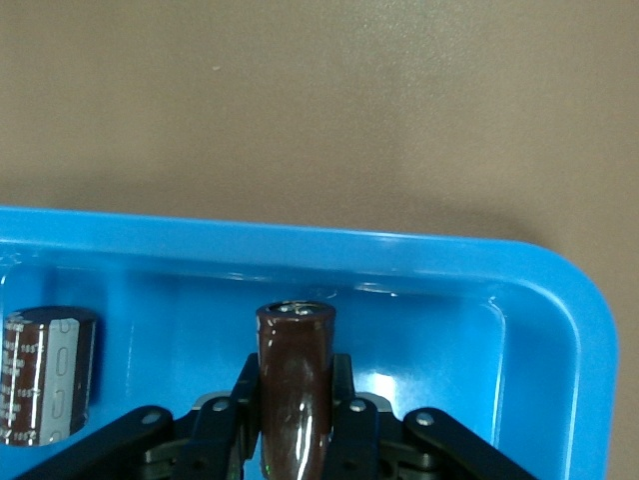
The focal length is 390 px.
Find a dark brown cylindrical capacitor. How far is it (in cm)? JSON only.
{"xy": [294, 329], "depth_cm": 13.1}
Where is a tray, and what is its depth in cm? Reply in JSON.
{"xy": [491, 332], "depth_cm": 15.6}
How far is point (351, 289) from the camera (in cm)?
15.8
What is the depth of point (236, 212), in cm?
16.2
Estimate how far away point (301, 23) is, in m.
0.157
